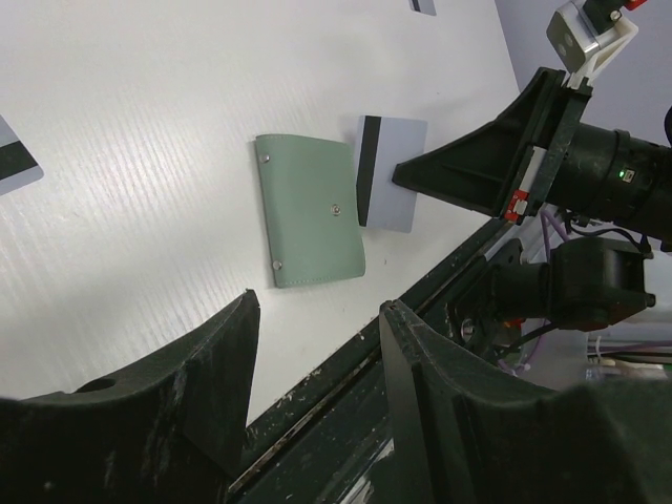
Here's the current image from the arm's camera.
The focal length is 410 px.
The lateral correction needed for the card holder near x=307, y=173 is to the left.
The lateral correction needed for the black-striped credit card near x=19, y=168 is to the left.
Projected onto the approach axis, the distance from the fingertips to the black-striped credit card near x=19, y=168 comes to 7 cm.
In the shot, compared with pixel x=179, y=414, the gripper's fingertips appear higher.
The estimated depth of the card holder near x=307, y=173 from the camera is 28 cm.
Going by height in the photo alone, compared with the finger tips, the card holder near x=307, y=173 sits higher.
